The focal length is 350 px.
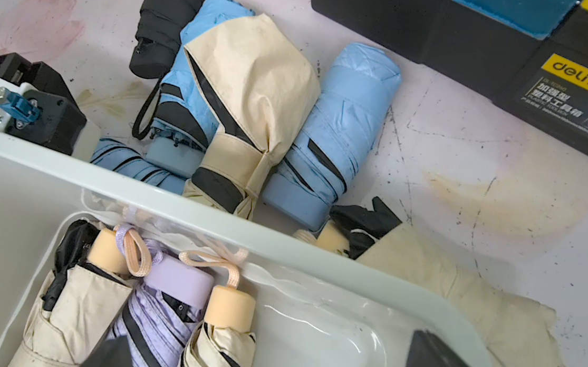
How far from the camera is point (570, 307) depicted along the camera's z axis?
0.937ft

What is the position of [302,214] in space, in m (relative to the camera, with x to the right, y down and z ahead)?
(0.006, 0.022, 0.285)

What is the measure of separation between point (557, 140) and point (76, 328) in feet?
1.324

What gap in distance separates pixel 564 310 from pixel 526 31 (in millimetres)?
191

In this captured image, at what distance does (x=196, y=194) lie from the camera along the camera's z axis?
0.838 ft

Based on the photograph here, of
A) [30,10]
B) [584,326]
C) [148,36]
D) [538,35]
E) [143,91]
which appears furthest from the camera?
[30,10]

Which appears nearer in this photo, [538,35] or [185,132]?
[538,35]

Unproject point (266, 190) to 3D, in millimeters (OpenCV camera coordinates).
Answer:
(-25, 5, 295)

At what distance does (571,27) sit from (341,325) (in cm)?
23.7

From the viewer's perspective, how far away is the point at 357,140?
0.295m

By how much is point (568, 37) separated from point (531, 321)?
0.540 ft

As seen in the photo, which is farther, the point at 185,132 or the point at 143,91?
the point at 143,91

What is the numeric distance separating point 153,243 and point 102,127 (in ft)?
0.524

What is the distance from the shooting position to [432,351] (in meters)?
0.091

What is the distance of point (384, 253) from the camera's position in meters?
0.237

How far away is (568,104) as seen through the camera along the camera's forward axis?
28.1 cm

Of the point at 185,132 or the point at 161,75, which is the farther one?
the point at 161,75

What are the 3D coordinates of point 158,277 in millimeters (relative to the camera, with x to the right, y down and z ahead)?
(-102, 65, 263)

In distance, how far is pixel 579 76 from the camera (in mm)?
258

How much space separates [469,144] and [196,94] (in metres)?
0.244

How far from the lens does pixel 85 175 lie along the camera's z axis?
171 mm

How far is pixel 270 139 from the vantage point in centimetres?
26.4

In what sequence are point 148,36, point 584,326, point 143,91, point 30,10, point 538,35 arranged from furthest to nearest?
point 30,10
point 143,91
point 148,36
point 584,326
point 538,35
